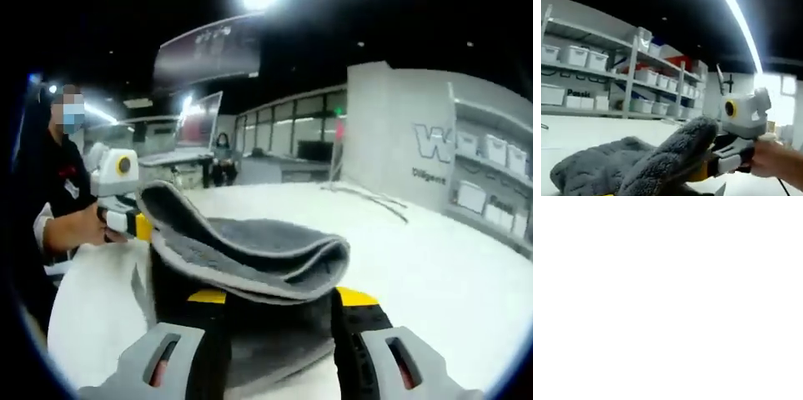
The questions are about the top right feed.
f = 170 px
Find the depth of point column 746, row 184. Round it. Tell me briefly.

Looks like 0.3m.

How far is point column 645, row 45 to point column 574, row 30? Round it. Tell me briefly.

Estimated: 1.4m.

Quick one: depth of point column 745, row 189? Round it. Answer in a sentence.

The depth is 0.3m.

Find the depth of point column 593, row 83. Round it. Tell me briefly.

Looks like 2.7m.

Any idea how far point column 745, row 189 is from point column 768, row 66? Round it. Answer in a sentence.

I get 6.2m.

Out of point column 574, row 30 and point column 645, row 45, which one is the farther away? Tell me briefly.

Looks like point column 645, row 45.

